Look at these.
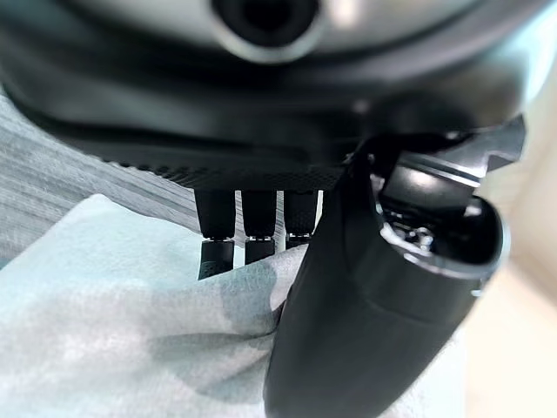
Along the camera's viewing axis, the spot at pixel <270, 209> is 122 mm out.
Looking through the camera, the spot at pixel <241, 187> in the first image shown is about 86 mm away.
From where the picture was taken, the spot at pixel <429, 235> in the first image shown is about 64 mm away.
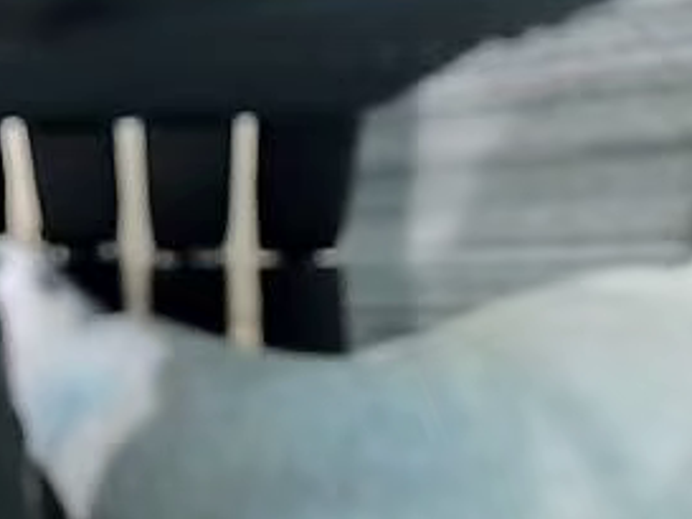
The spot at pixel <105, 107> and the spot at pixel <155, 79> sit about 9 mm from each other.
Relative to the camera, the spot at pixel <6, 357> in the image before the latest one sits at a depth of 111 mm.
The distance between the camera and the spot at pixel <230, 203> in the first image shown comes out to 113 mm.
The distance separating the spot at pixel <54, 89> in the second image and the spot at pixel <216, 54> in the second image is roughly 17 mm.
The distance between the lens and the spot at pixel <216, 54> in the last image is 65 mm.
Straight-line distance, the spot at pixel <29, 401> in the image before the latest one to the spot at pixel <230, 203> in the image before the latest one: 119 mm.
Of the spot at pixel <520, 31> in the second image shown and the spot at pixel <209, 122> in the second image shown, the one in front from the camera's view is the spot at pixel <520, 31> in the second image shown.
